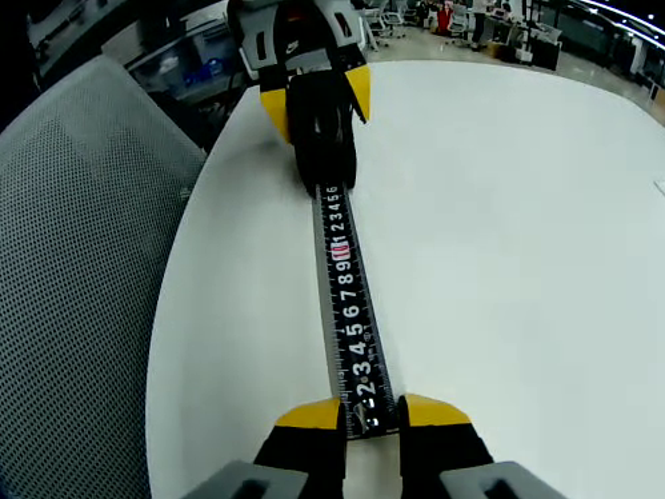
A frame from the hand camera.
> narrower than 9.3mm, the tape measure? (Y/N)
N.
